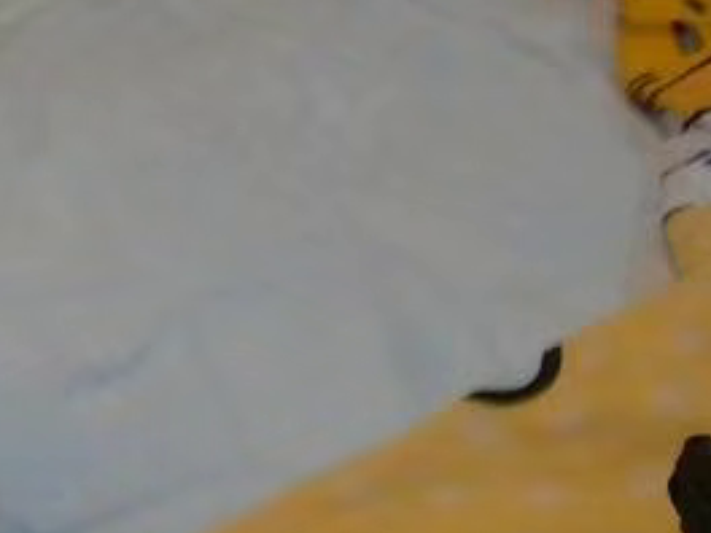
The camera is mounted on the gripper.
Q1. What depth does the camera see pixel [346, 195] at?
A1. 50.1 cm

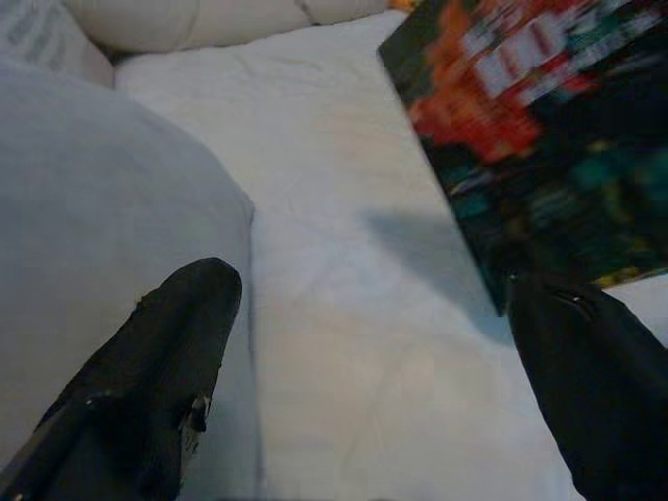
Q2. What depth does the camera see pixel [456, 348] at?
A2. 29.5 cm

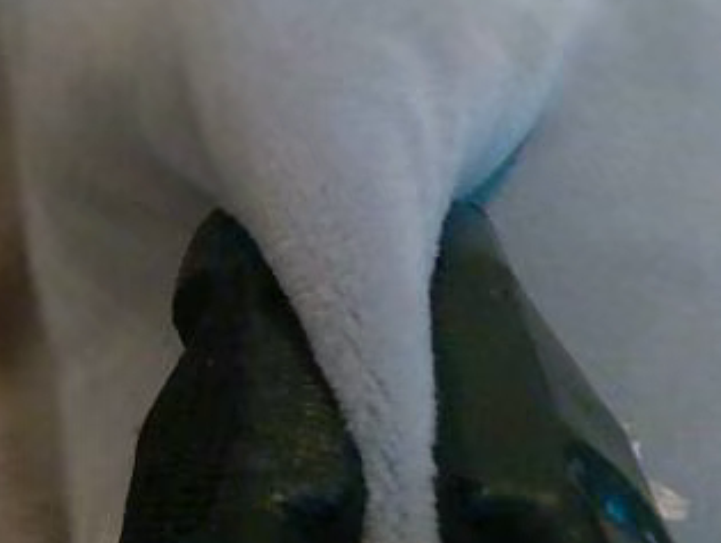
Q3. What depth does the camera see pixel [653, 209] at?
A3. 11.1 cm

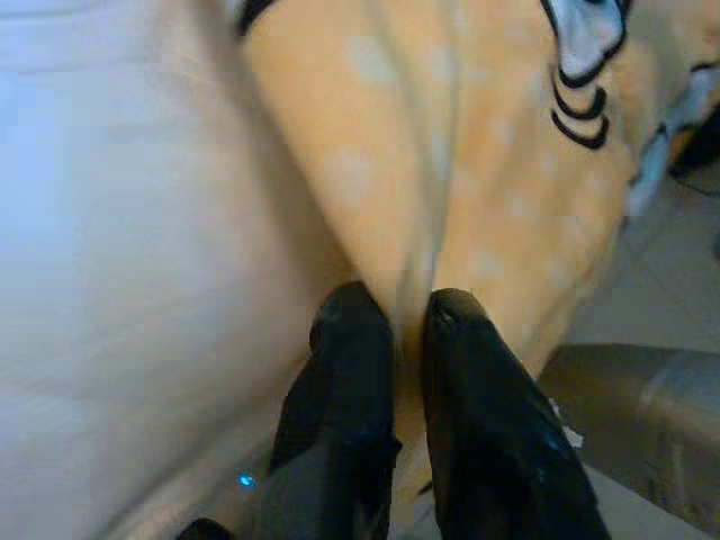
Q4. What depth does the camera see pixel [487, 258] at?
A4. 12.2 cm

